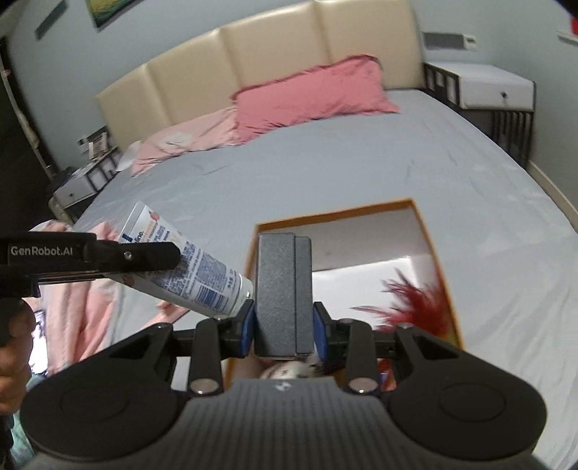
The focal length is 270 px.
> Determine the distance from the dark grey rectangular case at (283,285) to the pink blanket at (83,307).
~556mm
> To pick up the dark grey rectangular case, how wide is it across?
~30mm
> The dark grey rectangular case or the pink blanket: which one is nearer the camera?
The dark grey rectangular case
